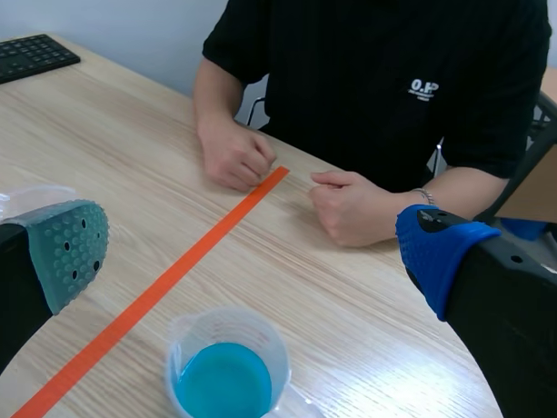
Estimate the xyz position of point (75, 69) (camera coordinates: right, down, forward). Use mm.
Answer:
(-397, -273, 693)

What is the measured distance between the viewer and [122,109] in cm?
62.5

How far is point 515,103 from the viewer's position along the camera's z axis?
19.40 inches

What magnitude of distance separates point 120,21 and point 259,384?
0.827 m

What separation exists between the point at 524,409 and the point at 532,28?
546 mm

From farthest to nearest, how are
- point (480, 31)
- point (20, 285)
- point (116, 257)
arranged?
point (480, 31), point (116, 257), point (20, 285)

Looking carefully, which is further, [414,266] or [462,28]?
[462,28]

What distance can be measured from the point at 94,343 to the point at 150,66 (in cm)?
74.0

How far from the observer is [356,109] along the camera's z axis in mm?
563

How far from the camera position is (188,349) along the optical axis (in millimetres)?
302

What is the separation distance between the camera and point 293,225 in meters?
0.495

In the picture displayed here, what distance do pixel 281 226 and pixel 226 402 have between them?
0.780 feet

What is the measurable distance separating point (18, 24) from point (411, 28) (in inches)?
31.43

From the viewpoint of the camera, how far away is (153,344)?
351mm

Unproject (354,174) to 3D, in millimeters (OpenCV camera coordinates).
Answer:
(102, -47, 472)

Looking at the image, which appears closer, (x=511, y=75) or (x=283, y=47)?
(x=511, y=75)

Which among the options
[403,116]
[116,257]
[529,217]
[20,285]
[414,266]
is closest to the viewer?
[20,285]

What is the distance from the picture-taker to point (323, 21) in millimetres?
518

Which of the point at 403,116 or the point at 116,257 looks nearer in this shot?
the point at 116,257

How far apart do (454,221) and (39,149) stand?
590 mm

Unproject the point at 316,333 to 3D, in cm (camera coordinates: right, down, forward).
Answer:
(4.2, 13.6, 38.7)

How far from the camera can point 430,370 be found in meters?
0.378

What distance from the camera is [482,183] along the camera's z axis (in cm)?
53.5
